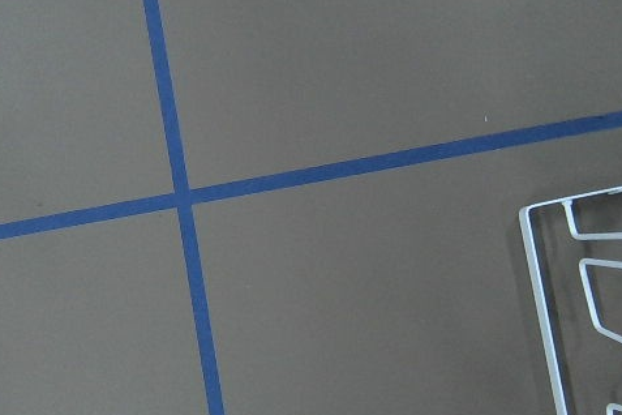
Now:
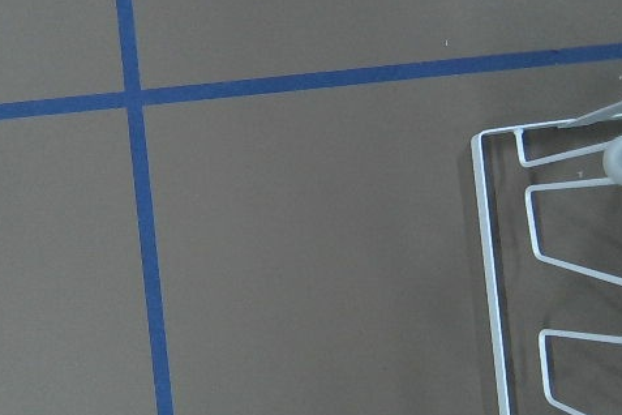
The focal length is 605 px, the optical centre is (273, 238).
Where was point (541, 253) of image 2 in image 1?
[602, 326]
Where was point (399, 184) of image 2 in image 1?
[449, 263]
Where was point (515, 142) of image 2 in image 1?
[565, 214]
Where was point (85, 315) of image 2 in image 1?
[151, 409]
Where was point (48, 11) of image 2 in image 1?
[99, 122]
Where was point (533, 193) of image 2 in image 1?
[588, 266]
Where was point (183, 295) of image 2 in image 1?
[242, 385]
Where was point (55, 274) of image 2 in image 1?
[120, 371]
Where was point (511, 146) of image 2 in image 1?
[561, 218]
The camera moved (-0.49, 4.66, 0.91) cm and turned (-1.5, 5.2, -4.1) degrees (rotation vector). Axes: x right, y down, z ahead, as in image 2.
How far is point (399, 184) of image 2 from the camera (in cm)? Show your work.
Same point in image 1: (449, 263)
Lens distortion: small
With the camera's turn undone = (449, 263) rotated by (1.5, -5.2, 4.1) degrees = (389, 257)
Disparity in y = 257 - 184 = 73 px
Pixels from centre = 257 - 238 = 19 px
Depth = (focal length * move down - pixels from centre * move ahead) / disparity = (605 * 4.66 - 19 * 0.91) / 73 = (2819.3 - 17.29) / 73 = 2802.01 / 73 = 38.4 cm
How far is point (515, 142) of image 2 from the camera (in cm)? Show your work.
Same point in image 1: (565, 214)
Lens distortion: small
With the camera's turn undone = (565, 214) rotated by (1.5, -5.2, 4.1) degrees = (502, 218)
Disparity in y = 218 - 142 = 76 px
Pixels from centre = 218 - 238 = -20 px
Depth = (focal length * move down - pixels from centre * move ahead) / disparity = (605 * 4.66 - (-20) * 0.91) / 76 = (2819.3 - (-18.2)) / 76 = 2837.5 / 76 = 37.3 cm
